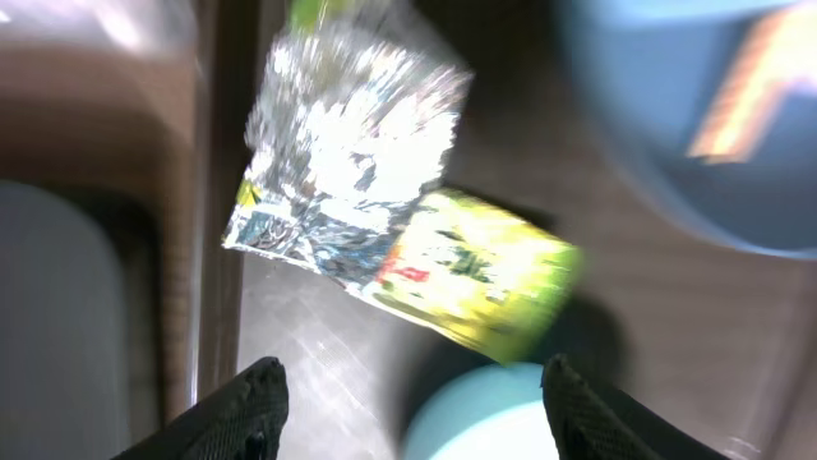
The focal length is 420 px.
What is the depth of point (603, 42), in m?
0.155
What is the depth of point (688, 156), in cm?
17.0
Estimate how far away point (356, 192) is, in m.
0.145
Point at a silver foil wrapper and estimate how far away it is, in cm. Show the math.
Location: (355, 115)
Edges: (249, 121), (435, 186)
Span in pixels = sqrt((435 - 249)^2 + (186 - 121)^2) = 197 px
Physical span: about 6.6 cm
Distance = focal length * physical span / span in pixels = 420 * 6.6 / 197 = 14.1 cm
